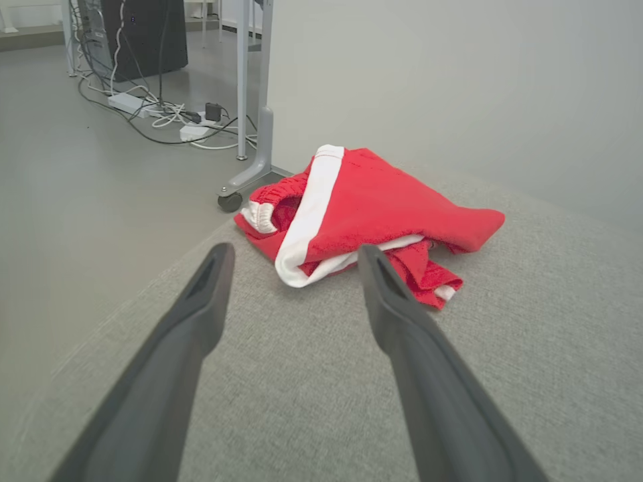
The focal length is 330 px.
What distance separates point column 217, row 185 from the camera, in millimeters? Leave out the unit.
1016
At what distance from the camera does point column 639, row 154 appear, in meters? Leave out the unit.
0.550
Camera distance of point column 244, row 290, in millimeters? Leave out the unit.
240
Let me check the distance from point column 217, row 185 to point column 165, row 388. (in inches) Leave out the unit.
40.2
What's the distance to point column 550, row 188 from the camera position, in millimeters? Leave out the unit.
646
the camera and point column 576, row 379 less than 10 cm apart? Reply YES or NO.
NO
